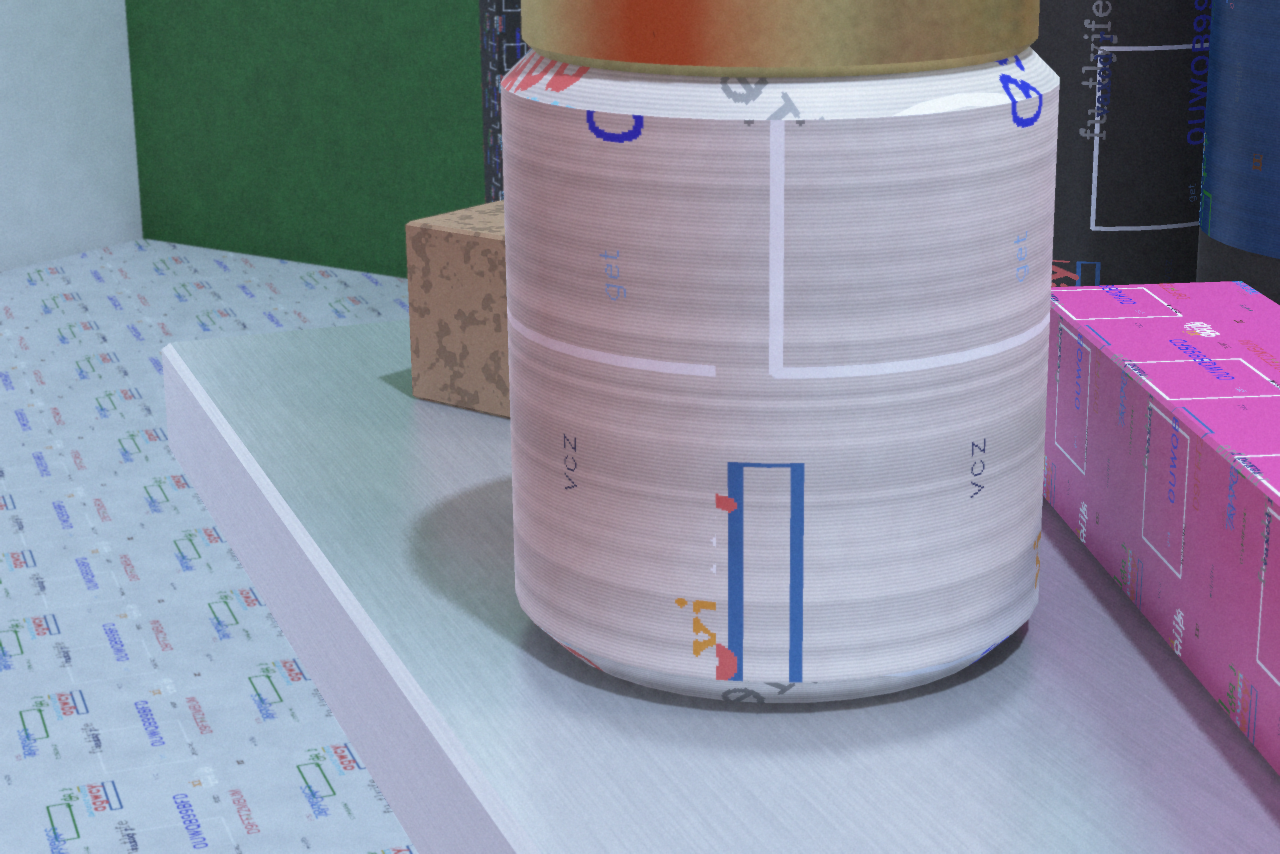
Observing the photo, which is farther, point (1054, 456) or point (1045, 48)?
point (1045, 48)

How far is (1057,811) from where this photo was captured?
318mm

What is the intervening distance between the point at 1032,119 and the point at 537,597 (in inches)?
4.31

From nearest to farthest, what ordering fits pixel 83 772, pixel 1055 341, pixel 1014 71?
pixel 1014 71 < pixel 1055 341 < pixel 83 772

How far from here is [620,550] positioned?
35.0 cm

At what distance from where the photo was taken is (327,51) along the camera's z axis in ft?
13.964

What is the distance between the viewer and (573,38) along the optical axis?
33.8 cm

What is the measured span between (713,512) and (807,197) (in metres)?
0.050

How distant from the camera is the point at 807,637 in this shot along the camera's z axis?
1.133ft

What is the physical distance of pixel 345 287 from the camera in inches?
166.02

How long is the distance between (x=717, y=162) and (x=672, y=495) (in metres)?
0.052

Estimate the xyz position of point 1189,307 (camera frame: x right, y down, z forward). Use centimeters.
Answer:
(10.5, -2.3, 43.3)

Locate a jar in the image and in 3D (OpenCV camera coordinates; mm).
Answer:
(778, 336), at (20, -13, 332)

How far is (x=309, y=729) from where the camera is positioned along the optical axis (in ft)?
7.555

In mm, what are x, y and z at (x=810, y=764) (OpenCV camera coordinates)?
(25, 50, 333)

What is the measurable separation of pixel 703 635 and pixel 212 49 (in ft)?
13.893

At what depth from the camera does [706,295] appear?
1.089 feet

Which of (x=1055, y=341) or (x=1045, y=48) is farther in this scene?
(x=1045, y=48)
